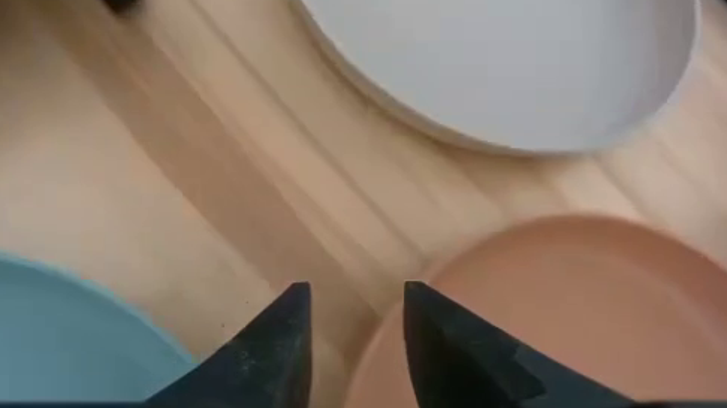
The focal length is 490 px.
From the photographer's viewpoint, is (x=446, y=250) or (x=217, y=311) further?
(x=446, y=250)

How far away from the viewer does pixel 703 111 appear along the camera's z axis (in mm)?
245

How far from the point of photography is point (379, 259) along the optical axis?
0.579ft

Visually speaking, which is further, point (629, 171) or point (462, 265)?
point (629, 171)

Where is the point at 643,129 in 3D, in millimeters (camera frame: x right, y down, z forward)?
(125, -33, 230)

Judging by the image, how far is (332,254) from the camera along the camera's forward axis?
17.1 cm

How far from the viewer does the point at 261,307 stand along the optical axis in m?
0.154

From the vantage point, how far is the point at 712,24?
0.267 metres

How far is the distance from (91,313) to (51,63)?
0.086 m

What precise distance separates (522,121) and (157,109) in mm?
145

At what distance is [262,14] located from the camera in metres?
0.186

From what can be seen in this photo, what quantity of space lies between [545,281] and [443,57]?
0.324 feet

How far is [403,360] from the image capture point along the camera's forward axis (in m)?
0.170

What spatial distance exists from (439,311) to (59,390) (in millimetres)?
117

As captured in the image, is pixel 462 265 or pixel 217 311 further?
pixel 462 265

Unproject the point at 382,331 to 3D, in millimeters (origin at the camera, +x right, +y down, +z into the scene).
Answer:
(6, 44, 168)

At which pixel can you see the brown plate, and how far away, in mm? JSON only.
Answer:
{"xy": [575, 334], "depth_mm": 194}

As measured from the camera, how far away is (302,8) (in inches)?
7.21
